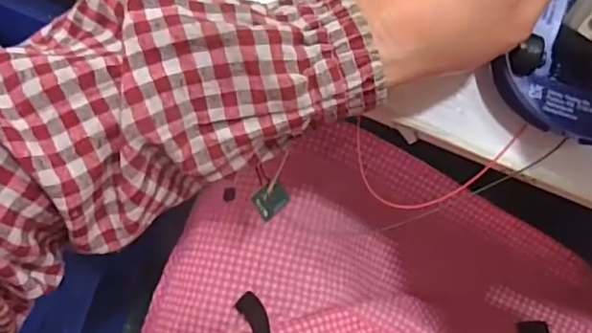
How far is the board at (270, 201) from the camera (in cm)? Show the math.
Edge pixels: (258, 211), (285, 187)
Actual size ≈ 2.2 cm
Size in pixels = √((285 − 258)² + (211 − 187)²) = 36 px
Focal length ≈ 560 px
Distance = focal length × actual size / size in pixels = 560 × 2.2 / 36 = 34.2 cm
